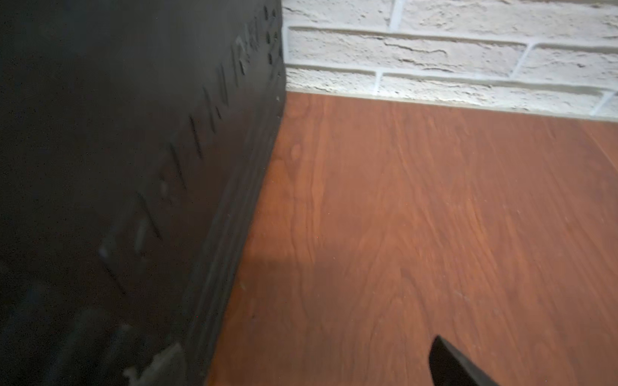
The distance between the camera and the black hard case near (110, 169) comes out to 8 cm.
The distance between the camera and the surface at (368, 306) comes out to 19 cm.
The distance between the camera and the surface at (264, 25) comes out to 21 cm.
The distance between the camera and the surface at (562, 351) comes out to 18 cm.
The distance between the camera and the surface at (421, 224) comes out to 24 cm.
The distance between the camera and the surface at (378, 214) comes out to 25 cm.
